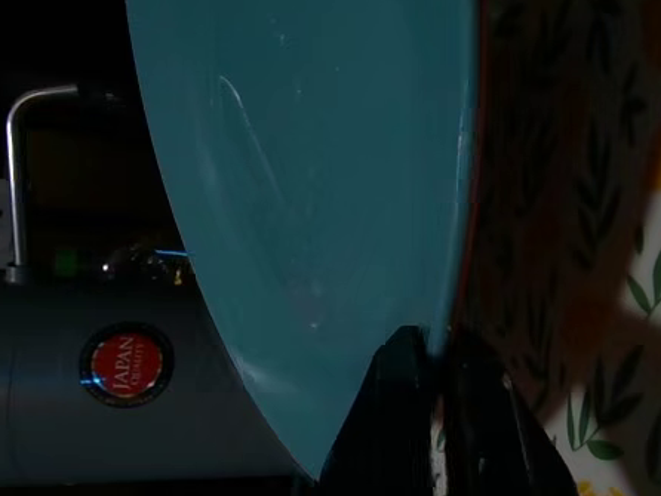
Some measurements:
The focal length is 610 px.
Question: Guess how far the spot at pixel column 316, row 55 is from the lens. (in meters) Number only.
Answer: 0.157

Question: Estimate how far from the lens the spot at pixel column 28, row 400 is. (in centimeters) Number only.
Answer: 33.2

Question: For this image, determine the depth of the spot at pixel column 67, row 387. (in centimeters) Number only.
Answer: 33.5

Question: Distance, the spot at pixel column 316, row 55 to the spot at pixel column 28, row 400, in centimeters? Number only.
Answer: 26.9

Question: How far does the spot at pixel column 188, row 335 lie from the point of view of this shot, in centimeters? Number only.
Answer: 35.4

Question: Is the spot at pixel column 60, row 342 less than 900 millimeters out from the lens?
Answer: yes

